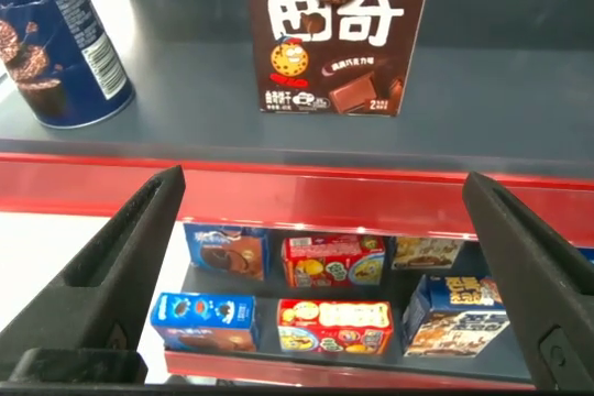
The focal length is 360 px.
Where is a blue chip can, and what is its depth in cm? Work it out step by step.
Position in the image: (53, 61)
Edges: (9, 73), (103, 29)
Apparent size = sqrt((103 - 9)^2 + (73 - 29)^2) = 104 px
Real size: about 5.9 cm
Depth = focal length * real size / apparent size = 360 * 5.9 / 104 = 20.4 cm
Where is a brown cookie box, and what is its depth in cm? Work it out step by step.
Position in the image: (336, 55)
Edges: (254, 58), (410, 58)
Apparent size = 410 - 254 = 156 px
Real size: about 8.9 cm
Depth = focal length * real size / apparent size = 360 * 8.9 / 156 = 20.5 cm
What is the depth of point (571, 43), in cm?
28.6
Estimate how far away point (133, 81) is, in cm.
26.9
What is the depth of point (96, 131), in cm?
23.0
